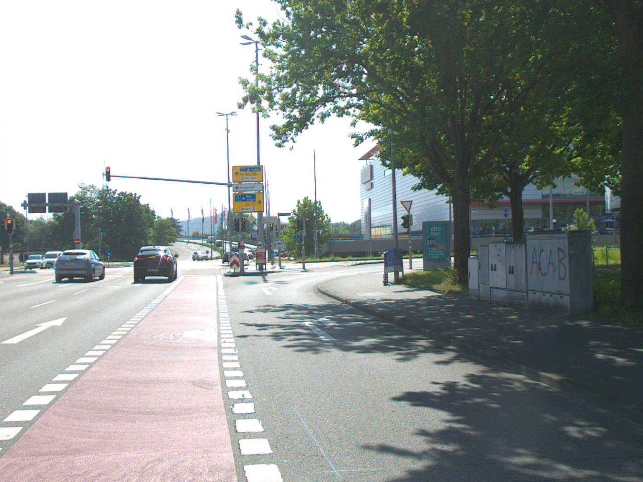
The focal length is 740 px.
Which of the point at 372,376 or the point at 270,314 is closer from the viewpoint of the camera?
the point at 372,376

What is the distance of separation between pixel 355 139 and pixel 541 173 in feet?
39.8

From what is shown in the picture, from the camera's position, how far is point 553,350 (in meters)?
10.4

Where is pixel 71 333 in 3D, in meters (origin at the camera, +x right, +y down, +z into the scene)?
(-4.64, 1.63, 13.74)

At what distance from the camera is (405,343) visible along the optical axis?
12142 millimetres

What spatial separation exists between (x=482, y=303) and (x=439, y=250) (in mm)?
18270

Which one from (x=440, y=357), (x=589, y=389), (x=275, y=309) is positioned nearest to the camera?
(x=589, y=389)

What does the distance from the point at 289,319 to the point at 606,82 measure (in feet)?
26.4

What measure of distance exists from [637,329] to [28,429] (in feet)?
31.3

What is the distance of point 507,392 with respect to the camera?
7938 millimetres

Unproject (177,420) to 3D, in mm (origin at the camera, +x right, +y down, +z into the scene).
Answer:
(-1306, 1550, 6710)

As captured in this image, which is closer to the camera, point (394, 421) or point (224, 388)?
point (394, 421)

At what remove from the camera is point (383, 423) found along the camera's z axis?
6553 mm

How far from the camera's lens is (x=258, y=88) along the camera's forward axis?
1019 inches

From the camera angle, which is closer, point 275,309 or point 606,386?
point 606,386

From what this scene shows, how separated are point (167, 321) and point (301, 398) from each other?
906 centimetres

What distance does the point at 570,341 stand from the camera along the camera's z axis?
11.3m

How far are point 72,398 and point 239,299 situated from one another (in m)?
15.8

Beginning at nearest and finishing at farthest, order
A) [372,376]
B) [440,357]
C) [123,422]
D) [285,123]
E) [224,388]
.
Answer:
1. [123,422]
2. [224,388]
3. [372,376]
4. [440,357]
5. [285,123]

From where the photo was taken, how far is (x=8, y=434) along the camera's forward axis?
6131mm

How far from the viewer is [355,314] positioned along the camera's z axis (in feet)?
58.9

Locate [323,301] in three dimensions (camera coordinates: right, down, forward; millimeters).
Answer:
(70, 1748, 22522)

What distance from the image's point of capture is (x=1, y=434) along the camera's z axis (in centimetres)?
613
